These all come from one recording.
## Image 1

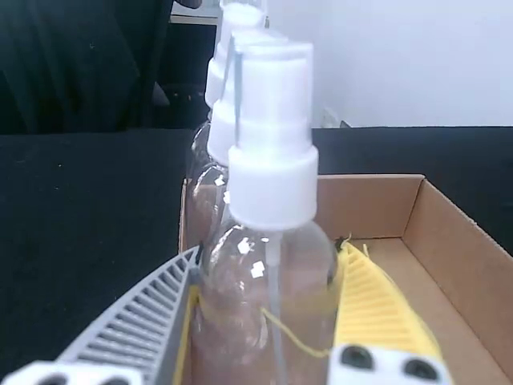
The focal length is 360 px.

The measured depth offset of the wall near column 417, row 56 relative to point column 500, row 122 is 0.214 m.
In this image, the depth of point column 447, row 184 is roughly 0.359 m.
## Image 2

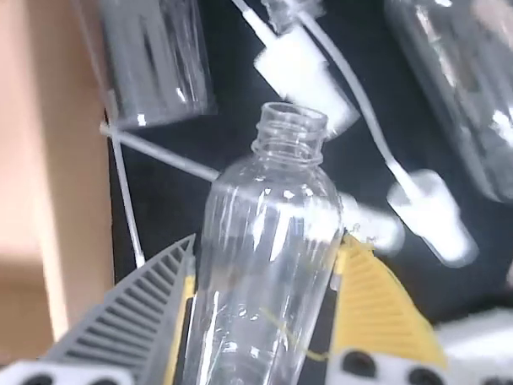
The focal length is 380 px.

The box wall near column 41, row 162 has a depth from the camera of 0.143 m.
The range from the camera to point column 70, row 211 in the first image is 0.277 m.
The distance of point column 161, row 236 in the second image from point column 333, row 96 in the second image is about 0.115 m.
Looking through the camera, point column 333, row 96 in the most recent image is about 0.177 m away.
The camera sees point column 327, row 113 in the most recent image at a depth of 0.179 m.
